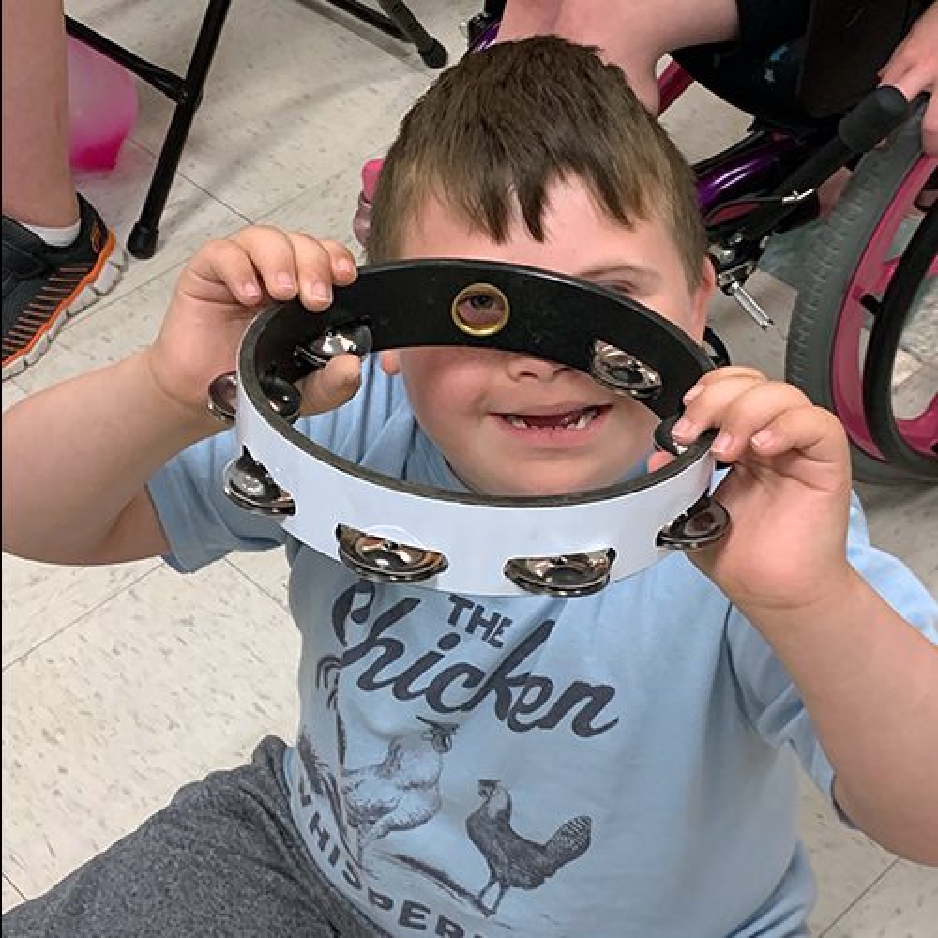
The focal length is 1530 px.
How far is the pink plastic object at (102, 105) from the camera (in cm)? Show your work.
Edge pixels: (73, 38), (77, 175)
Real size ≈ 14.4 cm
Apparent size = √((77 - 73)² + (175 - 38)²) = 137 px
Distance = focal length · real size / apparent size = 1530 · 14.4 / 137 = 160.8 cm
